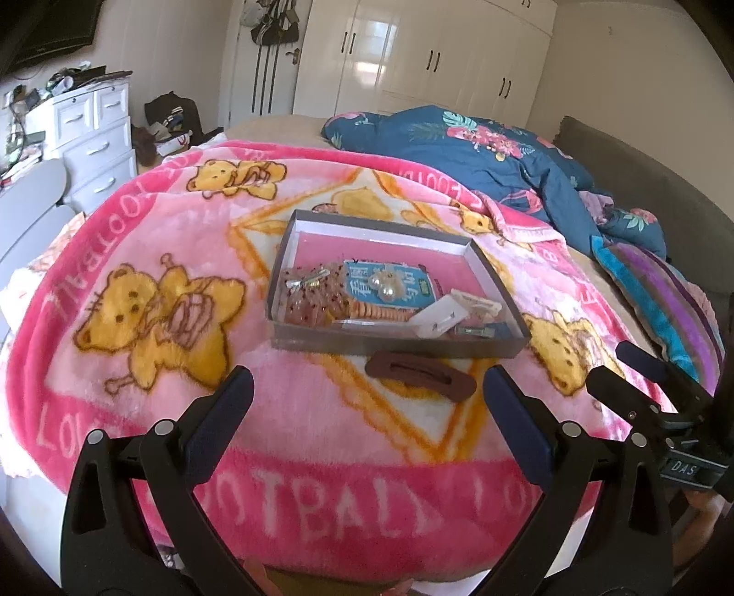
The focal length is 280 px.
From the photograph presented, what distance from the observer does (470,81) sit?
2.046 metres

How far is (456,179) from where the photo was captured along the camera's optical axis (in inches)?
25.09

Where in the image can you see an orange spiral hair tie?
(379, 313)

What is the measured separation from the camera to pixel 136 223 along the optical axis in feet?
1.110

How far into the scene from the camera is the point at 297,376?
0.246m

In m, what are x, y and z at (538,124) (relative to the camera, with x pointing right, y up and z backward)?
(1.795, 1.757, -2.165)

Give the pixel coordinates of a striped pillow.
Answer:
(661, 298)

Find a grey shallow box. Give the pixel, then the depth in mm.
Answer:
[395, 346], 274 mm

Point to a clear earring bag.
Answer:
[436, 317]

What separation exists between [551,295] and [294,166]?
2.014 ft

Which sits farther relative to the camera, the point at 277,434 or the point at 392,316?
the point at 392,316

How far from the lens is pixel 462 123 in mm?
684

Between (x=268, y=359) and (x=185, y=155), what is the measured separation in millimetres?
526

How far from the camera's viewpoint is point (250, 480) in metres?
0.155

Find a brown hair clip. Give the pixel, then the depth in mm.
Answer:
(420, 369), 263 mm

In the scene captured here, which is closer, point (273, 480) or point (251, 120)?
point (273, 480)

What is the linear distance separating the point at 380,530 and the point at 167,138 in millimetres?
1922

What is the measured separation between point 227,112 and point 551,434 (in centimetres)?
371.0

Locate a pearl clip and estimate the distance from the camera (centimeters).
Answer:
(388, 287), 33.5 centimeters

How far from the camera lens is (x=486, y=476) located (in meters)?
0.200

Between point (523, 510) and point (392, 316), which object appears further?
point (392, 316)

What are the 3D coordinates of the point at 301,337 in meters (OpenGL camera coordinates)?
(-0.060, -0.041, -0.253)

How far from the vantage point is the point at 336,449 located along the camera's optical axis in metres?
0.199
